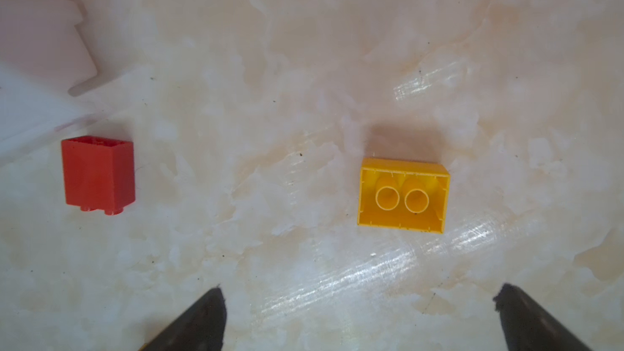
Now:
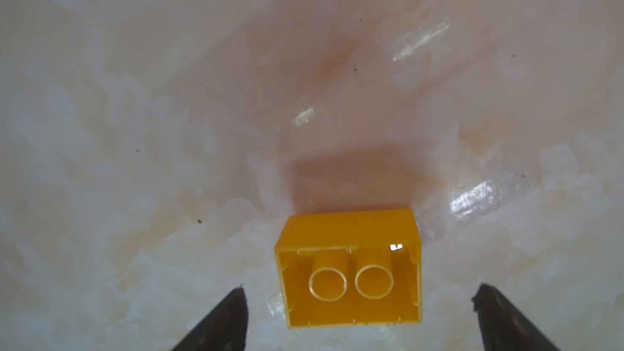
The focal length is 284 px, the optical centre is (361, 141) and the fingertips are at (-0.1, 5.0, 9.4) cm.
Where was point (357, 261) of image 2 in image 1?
[408, 185]
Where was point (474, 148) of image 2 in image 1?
[486, 132]
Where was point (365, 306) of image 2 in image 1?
[408, 217]
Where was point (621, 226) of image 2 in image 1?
[579, 202]
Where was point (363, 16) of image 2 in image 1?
[430, 41]
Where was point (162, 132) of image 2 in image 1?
[293, 92]
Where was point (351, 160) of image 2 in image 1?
[408, 127]
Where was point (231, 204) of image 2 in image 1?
[324, 146]
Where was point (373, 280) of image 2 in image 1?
[416, 199]
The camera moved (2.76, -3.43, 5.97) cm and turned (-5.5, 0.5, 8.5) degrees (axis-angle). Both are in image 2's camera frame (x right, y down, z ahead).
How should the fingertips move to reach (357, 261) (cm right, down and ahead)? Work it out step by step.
Match in image 1: (408, 185)
Lens distortion: small
Corrected for the turn = (408, 185) rotated by (5.5, -0.5, -8.5) degrees = (409, 150)
Shift in y = 150 - 261 = -111 px
Pixels from centre = 150 - 141 = 9 px
Depth = (focal length * move down - pixels from centre * move ahead) / shift = (284 * (-3.43) - 9 * 5.97) / (-111) = (-974.12 - 53.73) / (-111) = -1027.85 / (-111) = 9.3 cm
Right of the camera: about -0.1 cm
Down from the camera: about 3.7 cm
From the fingertips = (right, down, depth) - fingertips = (-0.1, 3.7, 9.3) - (-0.1, 5.0, 9.4) = (0.0, -1.3, -0.1) cm
If I closed now, would that point be between the fingertips? maybe
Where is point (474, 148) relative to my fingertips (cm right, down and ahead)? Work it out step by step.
Match in image 1: (486, 132)
Lens distortion: small
Corrected for the turn = (486, 132) rotated by (5.5, -0.5, -8.5) degrees = (480, 86)
Shift in y = 86 - 148 = -62 px
Pixels from centre = 86 - 141 = -55 px
Depth = (focal length * move down - pixels from centre * move ahead) / shift = (284 * (-3.43) - (-55) * 5.97) / (-62) = (-974.12 - (-328.35)) / (-62) = -645.77 / (-62) = 10.4 cm
Right of the camera = (x - centre x) * depth / focal length = (474 - 361) * 10.4 / 284 = 4.1 cm
Down from the camera = (y - centre y) * depth / focal length = (148 - 141) * 10.4 / 284 = 0.3 cm
From the fingertips = (right, down, depth) - fingertips = (4.1, 0.3, 10.4) - (-0.1, 5.0, 9.4) = (4.2, -4.7, 1.0) cm
If I closed now, would that point be between the fingertips? no
